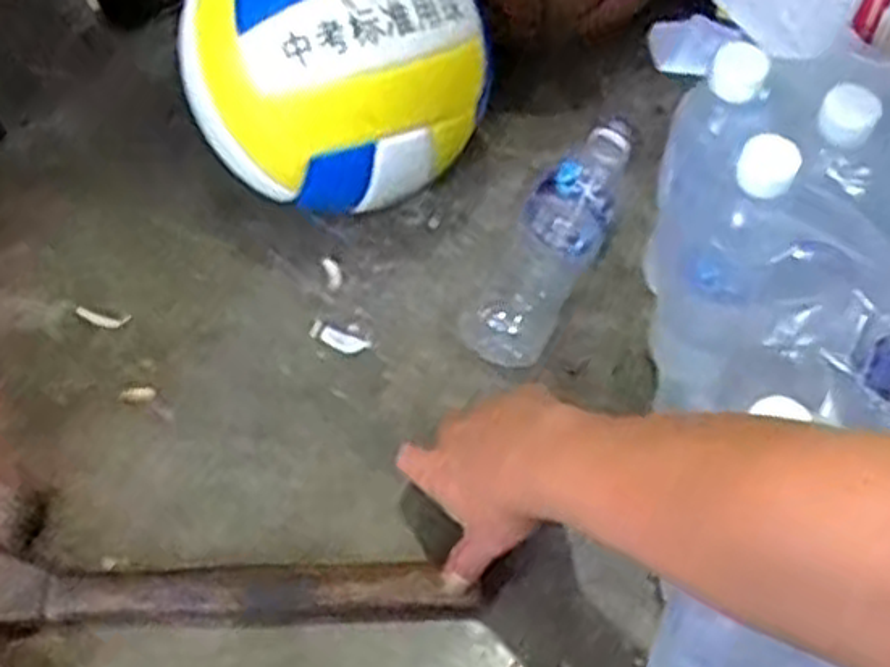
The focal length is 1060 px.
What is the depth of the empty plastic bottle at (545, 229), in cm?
77.7
